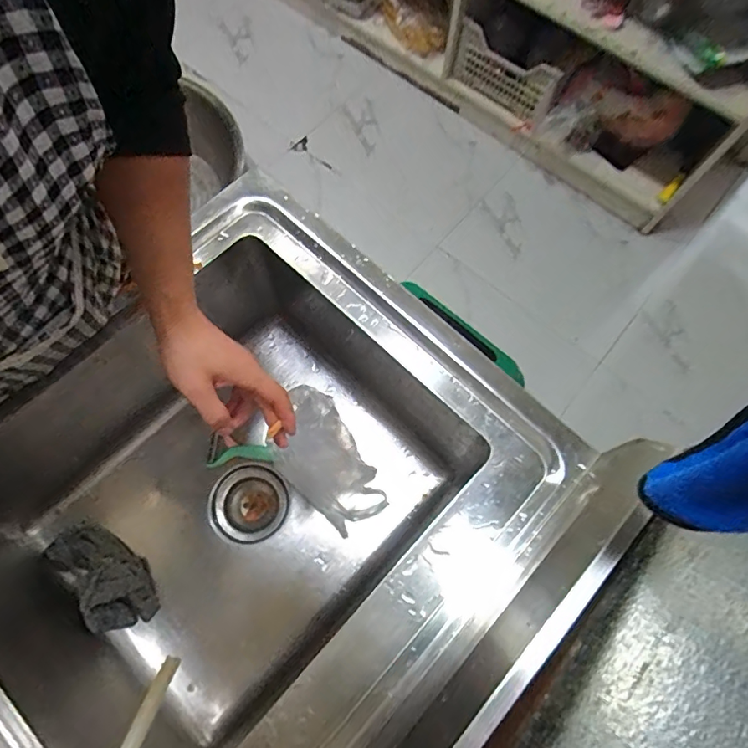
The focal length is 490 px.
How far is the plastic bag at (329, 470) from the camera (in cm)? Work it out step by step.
Edges: (289, 389), (369, 517)
True size ~ 23.5 cm
Size in the image = sqrt((369 - 289)**2 + (517 - 389)**2) = 151 px
Distance = focal length * true size / size in the image = 490 * 23.5 / 151 = 76.3 cm
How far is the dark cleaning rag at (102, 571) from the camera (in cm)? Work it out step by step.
Edges: (75, 524), (134, 625)
True size ~ 16.7 cm
Size in the image = sqrt((134 - 75)**2 + (625 - 524)**2) = 117 px
Distance = focal length * true size / size in the image = 490 * 16.7 / 117 = 69.9 cm
